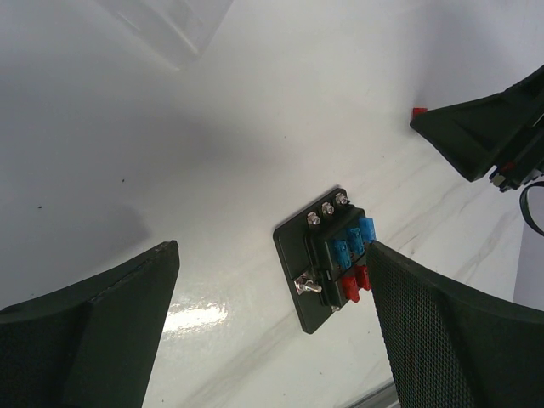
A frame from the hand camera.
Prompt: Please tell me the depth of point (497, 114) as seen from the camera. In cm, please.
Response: 23.4

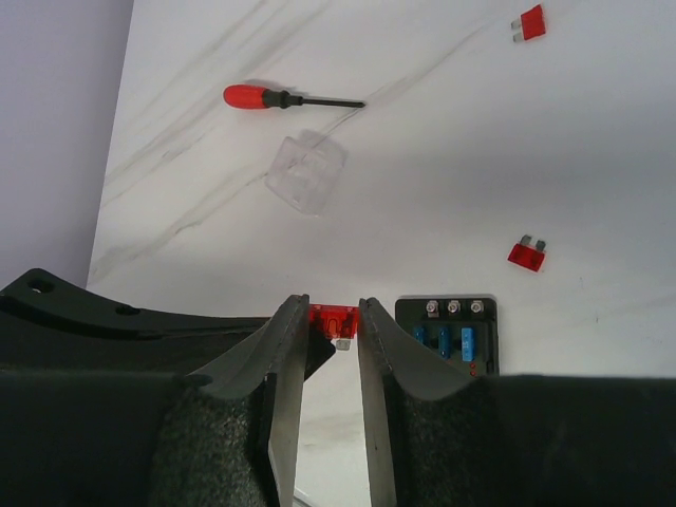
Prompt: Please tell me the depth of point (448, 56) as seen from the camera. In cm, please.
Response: 29.7

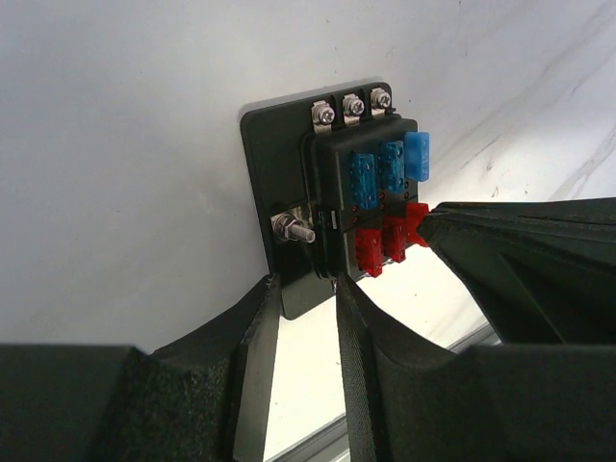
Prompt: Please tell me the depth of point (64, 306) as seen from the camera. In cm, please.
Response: 10.8

